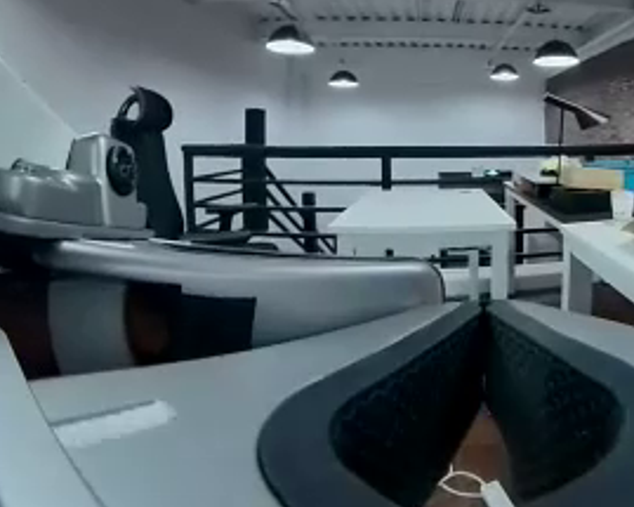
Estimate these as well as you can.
lens-to-spot at pixel (526,55) distance:
4.0 m.
lens-to-spot at pixel (272,107) distance:
5.5 m.
lens-to-spot at pixel (267,74) distance:
5.3 m.
